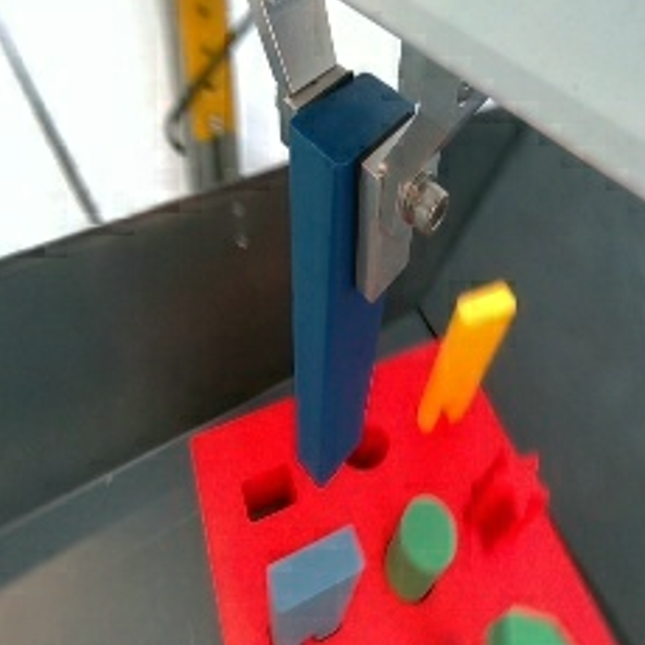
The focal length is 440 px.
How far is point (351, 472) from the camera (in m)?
0.318
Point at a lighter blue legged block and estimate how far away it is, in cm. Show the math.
Location: (309, 590)
Endpoints: (271, 616), (361, 570)
Apparent size = √((361 − 271)² + (616 − 570)²) = 101 px
Physical size ≈ 4.0 cm
Distance = focal length × physical size ÷ apparent size = 440 × 4.0 ÷ 101 = 17.4 cm
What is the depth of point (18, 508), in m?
0.322
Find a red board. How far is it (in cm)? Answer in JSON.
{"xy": [248, 469], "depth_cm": 31.1}
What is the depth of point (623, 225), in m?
0.354
